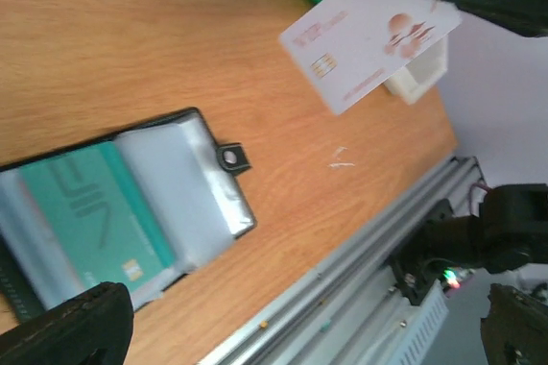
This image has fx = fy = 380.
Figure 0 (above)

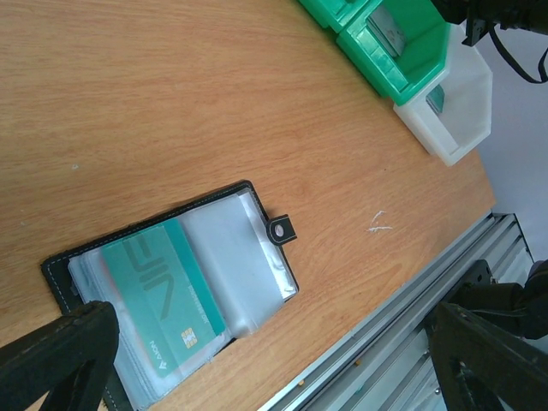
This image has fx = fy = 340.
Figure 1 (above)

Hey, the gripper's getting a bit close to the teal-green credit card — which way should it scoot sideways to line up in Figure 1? left
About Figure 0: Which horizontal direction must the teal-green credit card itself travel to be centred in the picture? right
